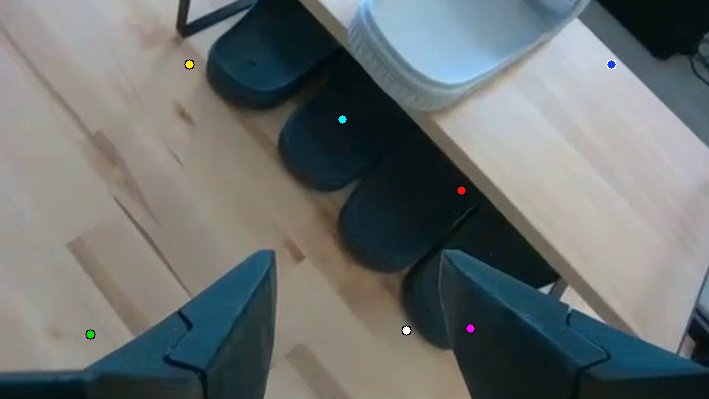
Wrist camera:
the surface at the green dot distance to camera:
11.6 in
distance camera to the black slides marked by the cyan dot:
15.9 in
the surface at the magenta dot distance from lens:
3.6 in
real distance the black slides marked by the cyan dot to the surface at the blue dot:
8.5 in
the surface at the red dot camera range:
16.5 in
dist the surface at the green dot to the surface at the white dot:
9.1 in
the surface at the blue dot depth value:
14.8 in
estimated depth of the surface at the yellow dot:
15.7 in
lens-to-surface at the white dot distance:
15.1 in
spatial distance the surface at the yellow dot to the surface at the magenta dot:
14.9 in
